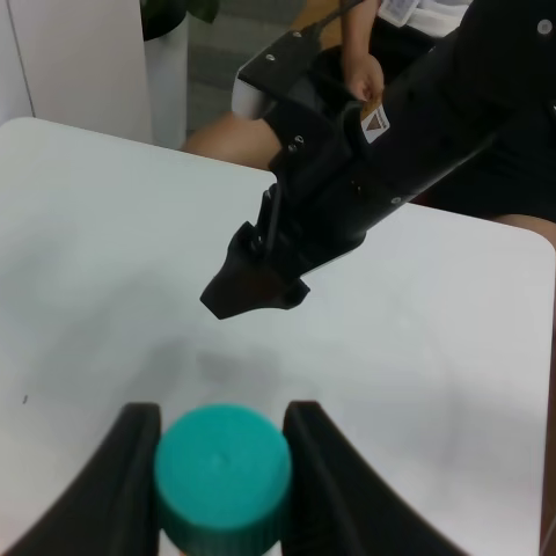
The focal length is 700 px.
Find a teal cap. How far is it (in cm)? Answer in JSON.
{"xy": [222, 460], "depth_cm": 9.9}
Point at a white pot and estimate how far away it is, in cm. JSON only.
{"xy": [166, 52], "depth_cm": 123.7}
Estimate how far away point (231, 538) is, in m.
0.093
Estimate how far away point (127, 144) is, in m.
0.755
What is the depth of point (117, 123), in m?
1.042
